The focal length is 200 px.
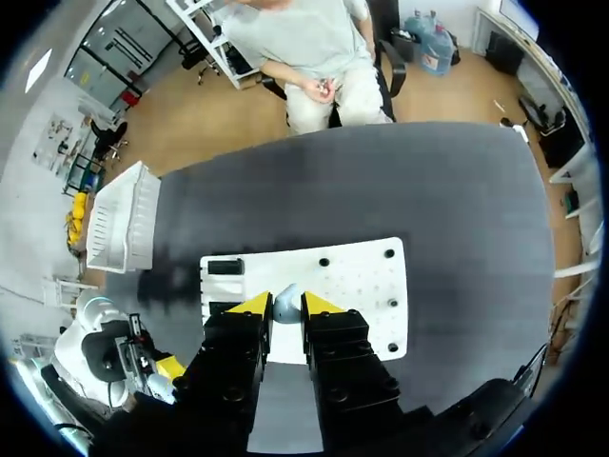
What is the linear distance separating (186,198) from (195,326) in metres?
0.242

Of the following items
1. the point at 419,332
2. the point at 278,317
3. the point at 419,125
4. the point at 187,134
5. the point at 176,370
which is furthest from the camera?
the point at 187,134

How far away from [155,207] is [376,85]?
2.532 ft

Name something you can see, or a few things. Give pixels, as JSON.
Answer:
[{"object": "pale earbud", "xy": [285, 303]}]

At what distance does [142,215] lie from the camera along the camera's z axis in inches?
13.40

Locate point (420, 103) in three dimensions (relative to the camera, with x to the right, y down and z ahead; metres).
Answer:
(0.912, -0.857, 1.052)

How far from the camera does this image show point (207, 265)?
267 millimetres

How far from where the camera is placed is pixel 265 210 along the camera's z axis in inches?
11.71

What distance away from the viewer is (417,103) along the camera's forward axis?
1057mm

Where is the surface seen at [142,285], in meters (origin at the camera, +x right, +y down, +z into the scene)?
(-0.347, 0.145, 0.350)

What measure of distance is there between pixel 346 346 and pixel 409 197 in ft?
0.755

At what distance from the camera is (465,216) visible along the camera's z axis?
0.671 feet

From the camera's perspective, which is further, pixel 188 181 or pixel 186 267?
pixel 188 181

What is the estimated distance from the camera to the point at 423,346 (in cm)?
18.4

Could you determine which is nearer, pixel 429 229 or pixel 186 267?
pixel 429 229

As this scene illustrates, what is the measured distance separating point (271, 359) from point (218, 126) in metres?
1.739

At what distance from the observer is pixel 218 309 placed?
0.807 feet

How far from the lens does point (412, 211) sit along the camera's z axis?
0.232 m
